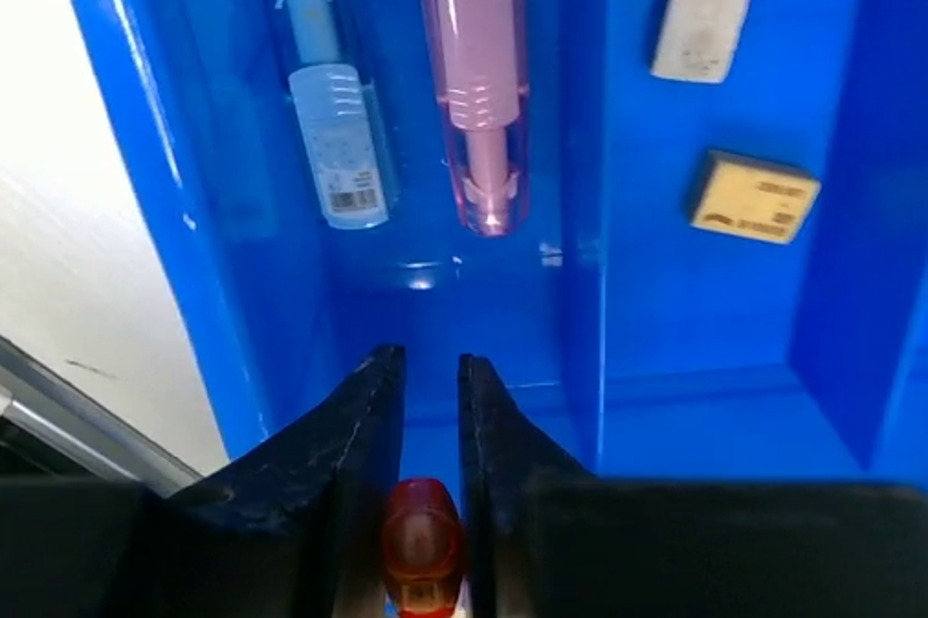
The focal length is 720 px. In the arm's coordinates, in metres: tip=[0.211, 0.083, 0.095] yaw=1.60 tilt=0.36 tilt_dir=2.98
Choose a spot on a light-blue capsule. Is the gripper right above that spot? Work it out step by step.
Light-blue capsule: at (332, 116)
Where the gripper would land: (429, 367)
Error right in the image ≈ -0.023 m
Error up in the image ≈ 0.033 m
Image right, in the arm's axes = (cos(yaw), sin(yaw)) = (cos(1.60), sin(1.60)) = (-0.029, 1.000)
Image up, in the arm's axes = (-sin(yaw), cos(yaw)) = (-1.000, -0.029)
Move = error right × image right + error up × image up = -0.023 × (-0.029, 1.000) + 0.033 × (-1.000, -0.029) = (-0.032, -0.024) m
Target = tip + move = (0.211, 0.083) + (-0.032, -0.024) = (0.179, 0.059) m
Length of the move = √((-0.032)² + (-0.024)²) = 0.040 m
Lined up (within 0.02 m)? 0.040 ≥ 0.02, so no
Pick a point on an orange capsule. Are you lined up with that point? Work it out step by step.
Orange capsule: at (419, 534)
Where the gripper would land: (429, 367)
Error right in the image ≈ -0.003 m
Error up in the image ≈ 0.005 m, after correcting for the viewing angle (in raw pixels, the point is below the landing spot)
Image right, in the arm's axes = (cos(yaw), sin(yaw)) = (cos(1.60), sin(1.60)) = (-0.029, 1.000)
Image up, in the arm's axes = (-sin(yaw), cos(yaw)) = (-1.000, -0.029)
Move = error right × image right + error up × image up = -0.003 × (-0.029, 1.000) + 0.005 × (-1.000, -0.029) = (-0.005, -0.003) m
Target = tip + move = (0.211, 0.083) + (-0.005, -0.003) = (0.206, 0.080) m
Length of the move = √((-0.005)² + (-0.003)²) = 0.006 m
Lined up (within 0.02 m)? 0.006 < 0.02, so yes
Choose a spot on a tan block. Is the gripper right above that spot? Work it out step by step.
Tan block: at (752, 195)
Where the gripper would land: (429, 367)
Error right in the image ≈ 0.097 m
Error up in the image ≈ 0.006 m
Image right, in the arm's axes = (cos(yaw), sin(yaw)) = (cos(1.60), sin(1.60)) = (-0.029, 1.000)
Image up, in the arm's axes = (-sin(yaw), cos(yaw)) = (-1.000, -0.029)
Move = error right × image right + error up × image up = 0.097 × (-0.029, 1.000) + 0.006 × (-1.000, -0.029) = (-0.009, 0.097) m
Target = tip + move = (0.211, 0.083) + (-0.009, 0.097) = (0.202, 0.180) m
Length of the move = √((-0.009)² + 0.097²) = 0.097 m
Lined up (within 0.02 m)? 0.097 ≥ 0.02, so no
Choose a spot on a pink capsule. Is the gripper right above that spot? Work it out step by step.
Pink capsule: at (477, 81)
Where the gripper would land: (429, 367)
Error right in the image ≈ 0.015 m
Error up in the image ≈ 0.042 m
Image right, in the arm's axes = (cos(yaw), sin(yaw)) = (cos(1.60), sin(1.60)) = (-0.029, 1.000)
Image up, in the arm's axes = (-sin(yaw), cos(yaw)) = (-1.000, -0.029)
Move = error right × image right + error up × image up = 0.015 × (-0.029, 1.000) + 0.042 × (-1.000, -0.029) = (-0.042, 0.014) m
Target = tip + move = (0.211, 0.083) + (-0.042, 0.014) = (0.169, 0.097) m
Length of the move = √((-0.042)² + 0.014²) = 0.044 m
Lined up (within 0.02 m)? 0.044 ≥ 0.02, so no
